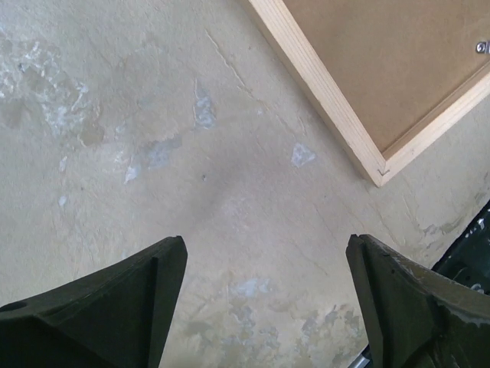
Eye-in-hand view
Query: How much approach distance remains between the fingertips and the board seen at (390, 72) (mm)?
Result: Around 115 millimetres to go.
Query: How far does the hand need to go straight ahead to be even with the metal clip (mm)?
Result: It's 139 millimetres.
Query: Relative to the gripper, how far over to the left or right is the board (mm)?
Result: 75 millimetres to the right or so.
Query: Right or left: which way to slide the gripper toward the metal clip?
Result: Should be right.
